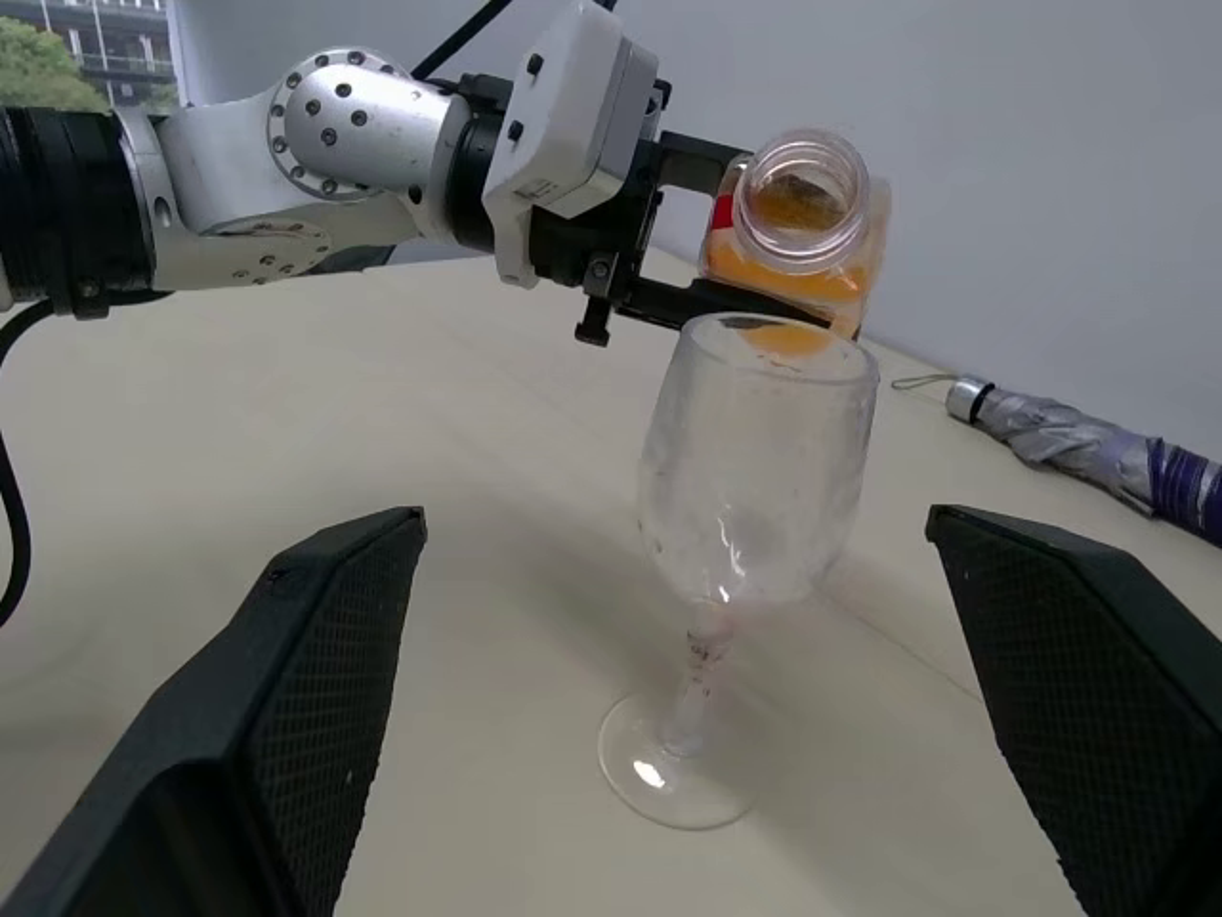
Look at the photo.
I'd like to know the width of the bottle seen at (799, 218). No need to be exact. 2 inches
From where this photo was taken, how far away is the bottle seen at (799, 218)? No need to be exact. 9 inches
